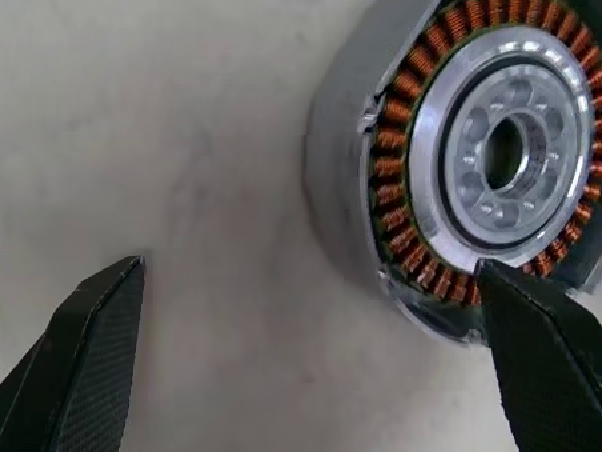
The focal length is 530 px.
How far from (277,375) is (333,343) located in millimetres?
16

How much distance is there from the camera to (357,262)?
0.120 metres

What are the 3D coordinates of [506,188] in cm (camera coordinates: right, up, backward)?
(4.9, 0.9, -12.9)

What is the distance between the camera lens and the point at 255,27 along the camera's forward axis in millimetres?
107

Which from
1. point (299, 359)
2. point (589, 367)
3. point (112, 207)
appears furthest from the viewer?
point (299, 359)

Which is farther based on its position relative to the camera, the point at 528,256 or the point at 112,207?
the point at 528,256

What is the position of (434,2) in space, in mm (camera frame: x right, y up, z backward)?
(25, 42, -99)

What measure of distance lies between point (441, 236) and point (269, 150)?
42 millimetres

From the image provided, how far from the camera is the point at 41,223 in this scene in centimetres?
9.3

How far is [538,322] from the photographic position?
8.4 centimetres

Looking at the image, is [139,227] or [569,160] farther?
[569,160]

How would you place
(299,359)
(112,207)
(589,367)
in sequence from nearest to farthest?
1. (589,367)
2. (112,207)
3. (299,359)

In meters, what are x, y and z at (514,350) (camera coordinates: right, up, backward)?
(0.035, -0.020, -0.091)

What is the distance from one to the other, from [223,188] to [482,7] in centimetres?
6.6

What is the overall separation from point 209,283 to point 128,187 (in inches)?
1.06

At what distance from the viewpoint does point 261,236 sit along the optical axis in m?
0.116

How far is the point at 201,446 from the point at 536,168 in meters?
0.100

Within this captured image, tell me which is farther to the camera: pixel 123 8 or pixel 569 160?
pixel 569 160

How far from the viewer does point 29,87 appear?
0.088m

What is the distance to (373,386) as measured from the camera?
0.459ft

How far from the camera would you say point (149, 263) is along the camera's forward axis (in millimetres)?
104

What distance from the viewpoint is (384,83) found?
0.097 m

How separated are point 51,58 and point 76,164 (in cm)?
2.0
